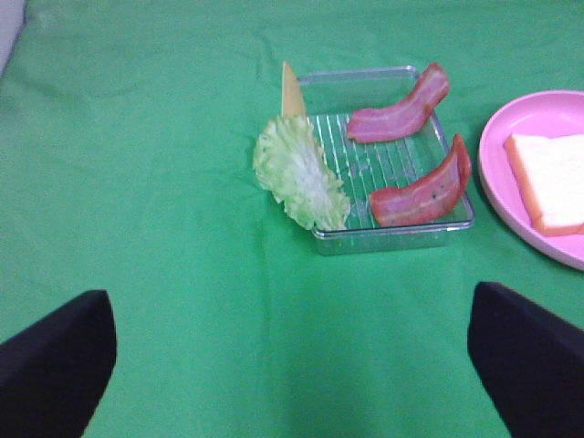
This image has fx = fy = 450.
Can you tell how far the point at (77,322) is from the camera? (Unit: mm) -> 100 millimeters
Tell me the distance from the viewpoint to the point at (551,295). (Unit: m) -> 0.385 meters
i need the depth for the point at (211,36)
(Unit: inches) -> 22.6 inches
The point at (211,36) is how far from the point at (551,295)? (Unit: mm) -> 470 millimeters
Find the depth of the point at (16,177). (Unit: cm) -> 44.6 centimeters
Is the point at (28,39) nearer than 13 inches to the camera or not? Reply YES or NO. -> NO
